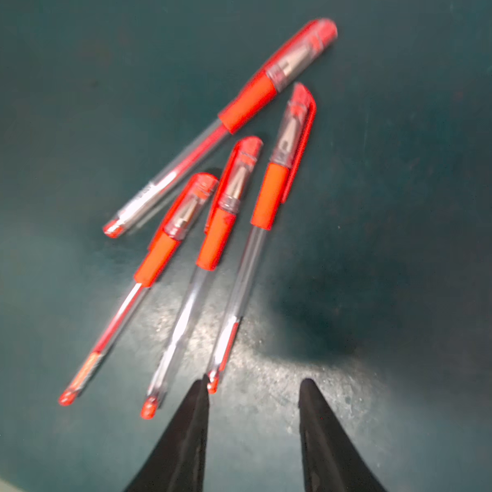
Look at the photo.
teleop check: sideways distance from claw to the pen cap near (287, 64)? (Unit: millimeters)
Probably 17 millimeters to the right.
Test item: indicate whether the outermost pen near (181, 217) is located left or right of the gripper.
My answer: left.
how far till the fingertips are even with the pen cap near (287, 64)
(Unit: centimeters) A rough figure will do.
About 9 centimeters.
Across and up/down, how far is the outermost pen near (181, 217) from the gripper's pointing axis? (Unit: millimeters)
Shift 36 millimeters to the left and 34 millimeters up.
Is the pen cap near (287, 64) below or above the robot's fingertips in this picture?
The pen cap near (287, 64) appears above the robot's fingertips in the picture.
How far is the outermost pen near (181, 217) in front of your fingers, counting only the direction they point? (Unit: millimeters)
About 70 millimeters.
